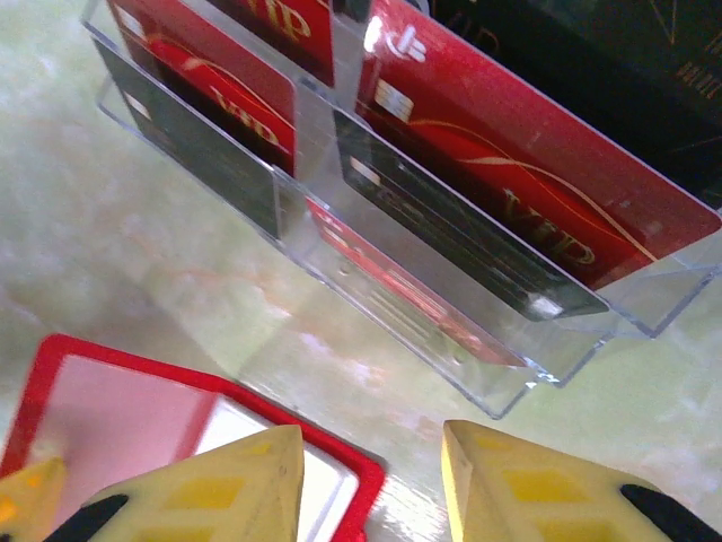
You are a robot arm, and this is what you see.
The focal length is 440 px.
Question: Where in the image do you see any credit cards, and how far from the camera (in centimetres)?
Answer: (530, 198), 11.0 centimeters

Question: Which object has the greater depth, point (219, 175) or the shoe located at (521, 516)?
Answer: not visible

